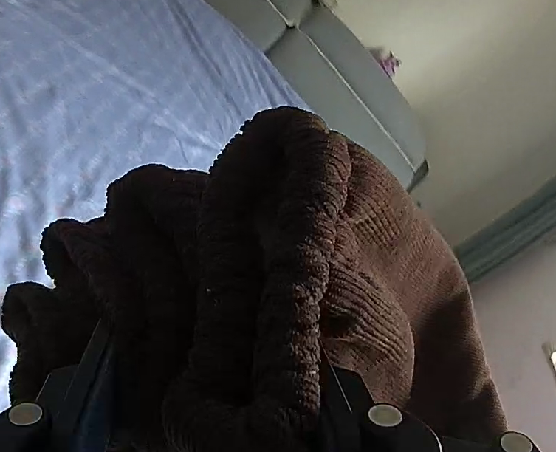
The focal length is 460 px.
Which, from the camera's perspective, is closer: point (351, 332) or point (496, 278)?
point (351, 332)

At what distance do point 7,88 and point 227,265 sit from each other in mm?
680

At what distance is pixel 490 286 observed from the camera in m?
2.299

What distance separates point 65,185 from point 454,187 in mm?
2365

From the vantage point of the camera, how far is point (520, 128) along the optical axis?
2295 millimetres

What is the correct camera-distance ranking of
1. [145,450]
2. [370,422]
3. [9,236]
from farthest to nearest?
[9,236], [145,450], [370,422]

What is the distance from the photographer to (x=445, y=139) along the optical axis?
2.377 metres

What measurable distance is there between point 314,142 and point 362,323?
0.047m

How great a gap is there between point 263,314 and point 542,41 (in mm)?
2607

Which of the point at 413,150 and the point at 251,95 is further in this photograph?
the point at 413,150

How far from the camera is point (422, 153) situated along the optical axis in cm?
218.1

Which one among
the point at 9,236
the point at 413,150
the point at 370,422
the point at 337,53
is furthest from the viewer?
the point at 413,150

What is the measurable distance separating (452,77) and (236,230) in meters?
2.408

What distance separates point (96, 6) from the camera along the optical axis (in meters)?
1.022

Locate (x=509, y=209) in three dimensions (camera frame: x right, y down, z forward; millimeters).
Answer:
(1462, -92, 2580)

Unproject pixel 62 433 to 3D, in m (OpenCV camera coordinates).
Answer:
(-0.037, 0.038, 0.068)

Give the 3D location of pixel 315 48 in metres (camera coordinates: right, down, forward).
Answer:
(0.182, -0.765, 1.861)

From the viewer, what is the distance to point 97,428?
0.259 ft

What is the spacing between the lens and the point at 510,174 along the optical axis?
245.2cm

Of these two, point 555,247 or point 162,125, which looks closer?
point 162,125

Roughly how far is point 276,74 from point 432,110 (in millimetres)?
1052

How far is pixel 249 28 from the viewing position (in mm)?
1743

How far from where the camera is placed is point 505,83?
85.29 inches
